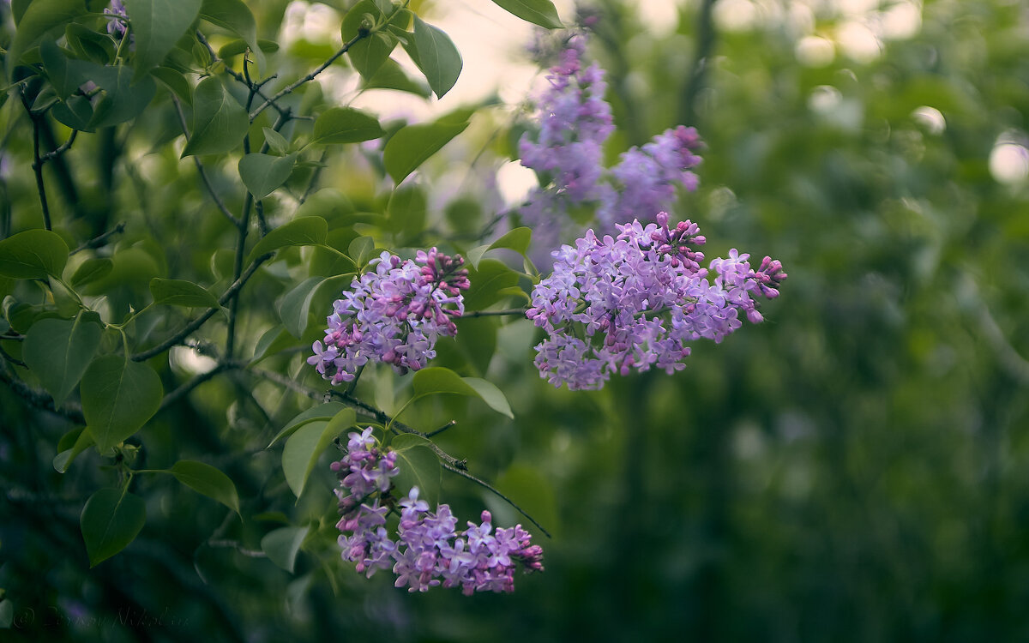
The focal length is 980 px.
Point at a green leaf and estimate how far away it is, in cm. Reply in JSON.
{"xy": [459, 387], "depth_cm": 54.9}
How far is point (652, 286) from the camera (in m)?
0.562
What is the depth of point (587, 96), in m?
0.760
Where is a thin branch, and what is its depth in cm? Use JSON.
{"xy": [400, 427], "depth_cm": 57.7}
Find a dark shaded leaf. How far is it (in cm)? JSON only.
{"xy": [110, 523], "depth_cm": 57.8}
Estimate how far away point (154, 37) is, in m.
0.480
